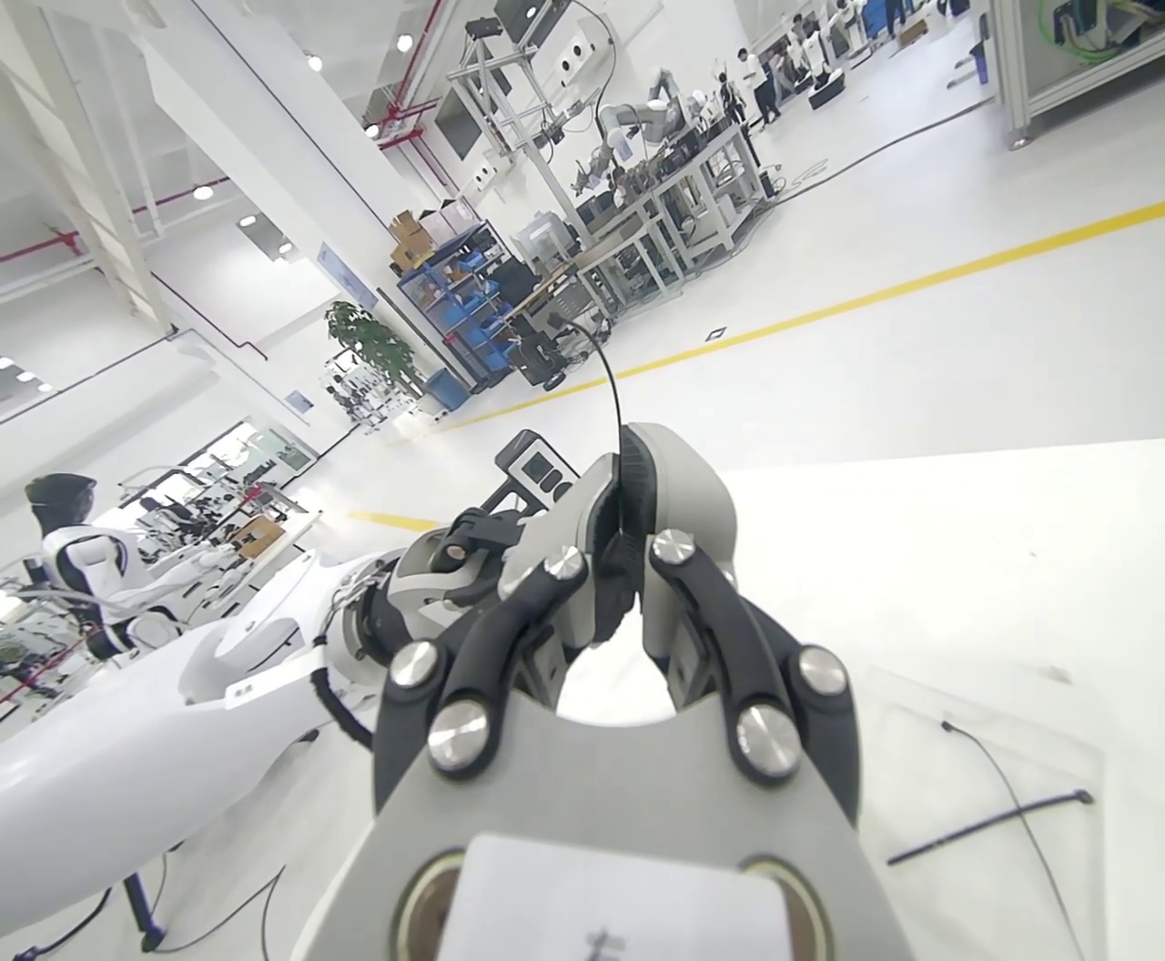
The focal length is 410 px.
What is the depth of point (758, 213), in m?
3.901
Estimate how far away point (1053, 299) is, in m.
1.298
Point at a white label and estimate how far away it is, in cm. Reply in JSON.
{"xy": [528, 899], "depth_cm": 4.6}
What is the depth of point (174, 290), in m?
5.121
